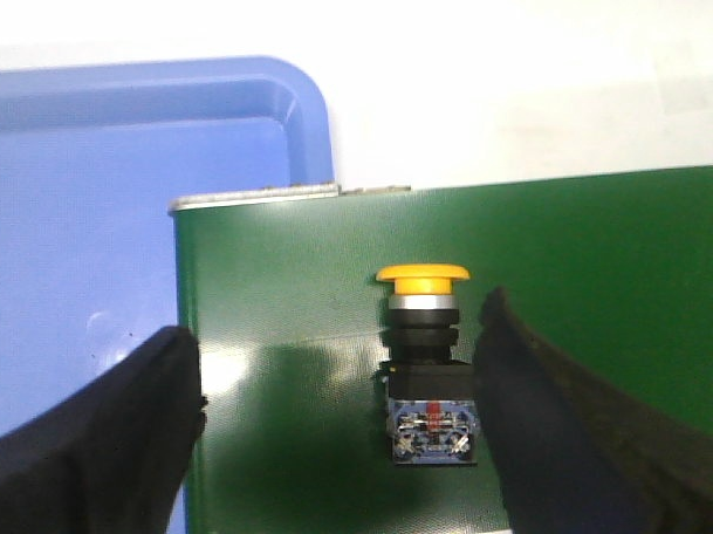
how far do the fingers have to go forward to get to the yellow cap
[A] 5.7 centimetres
[B] 11.4 centimetres

B

What is the depth value of the blue tray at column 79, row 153?
[A] 32.8 centimetres
[B] 65.9 centimetres
[C] 267.1 centimetres
[D] 132.7 centimetres

A

Which way, and how far, should the hand shift sideways to be centered on the blue tray?
[A] right 14.3 centimetres
[B] left 14.3 centimetres

B

what sideways move puts the gripper in line with the yellow cap?
[A] left 3.3 centimetres
[B] right 3.3 centimetres

B

